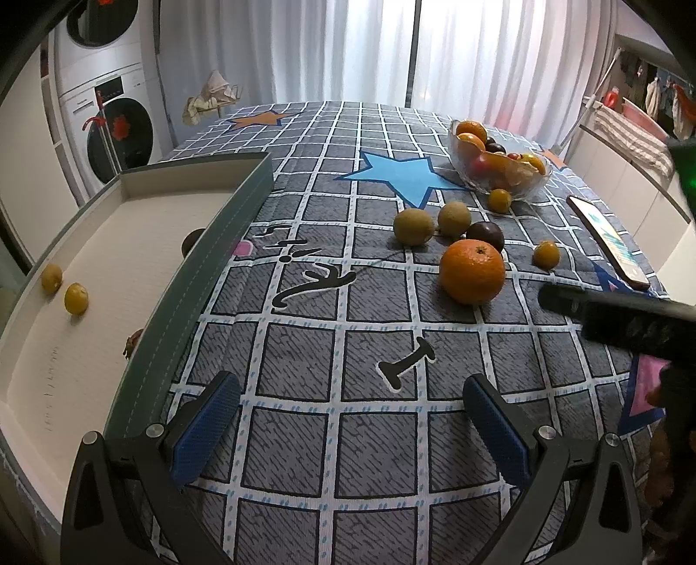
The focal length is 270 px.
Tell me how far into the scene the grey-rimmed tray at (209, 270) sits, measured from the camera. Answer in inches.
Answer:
5.4 in
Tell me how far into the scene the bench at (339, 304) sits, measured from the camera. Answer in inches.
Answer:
5.6 in
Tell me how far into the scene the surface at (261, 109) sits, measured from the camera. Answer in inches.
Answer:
17.9 in
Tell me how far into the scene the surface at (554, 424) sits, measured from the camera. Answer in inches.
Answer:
3.9 in
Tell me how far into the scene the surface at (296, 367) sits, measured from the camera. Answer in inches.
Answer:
4.7 in
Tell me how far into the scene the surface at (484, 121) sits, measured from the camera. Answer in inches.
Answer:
48.6 in
